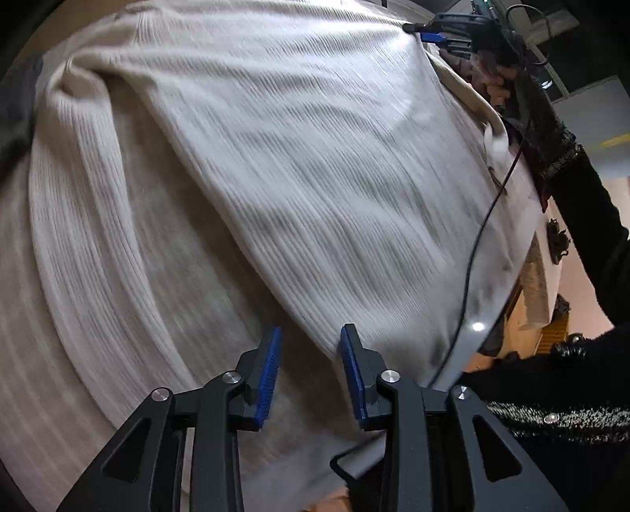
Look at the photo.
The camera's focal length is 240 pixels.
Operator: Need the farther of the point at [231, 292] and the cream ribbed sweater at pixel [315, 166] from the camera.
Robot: cream ribbed sweater at pixel [315, 166]
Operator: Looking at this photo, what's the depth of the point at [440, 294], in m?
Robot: 0.193
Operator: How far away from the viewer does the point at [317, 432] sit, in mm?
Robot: 146
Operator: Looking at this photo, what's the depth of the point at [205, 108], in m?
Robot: 0.122
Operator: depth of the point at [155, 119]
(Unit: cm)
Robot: 11.1
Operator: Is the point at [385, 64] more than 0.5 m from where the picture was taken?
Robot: nope
